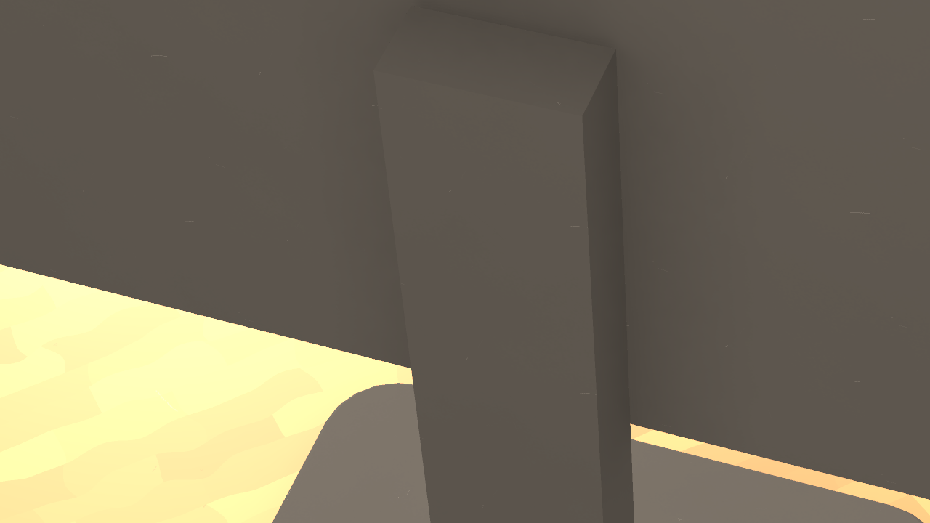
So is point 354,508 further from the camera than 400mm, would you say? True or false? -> True
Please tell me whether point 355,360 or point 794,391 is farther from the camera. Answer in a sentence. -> Ranking point 355,360 and point 794,391 by depth, the farther comes out as point 355,360.
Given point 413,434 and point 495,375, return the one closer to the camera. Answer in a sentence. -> The nearer to the camera, of point 413,434 and point 495,375, is point 495,375.
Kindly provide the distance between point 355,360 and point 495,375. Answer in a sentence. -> The distance from point 355,360 to point 495,375 is 241mm.
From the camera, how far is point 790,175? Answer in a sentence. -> Point 790,175 lies at roughly 703mm from the camera.
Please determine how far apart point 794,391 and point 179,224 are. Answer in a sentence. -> The distance from point 794,391 to point 179,224 is 186mm.
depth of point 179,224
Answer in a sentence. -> From the viewpoint of this photo, point 179,224 is 812mm away.
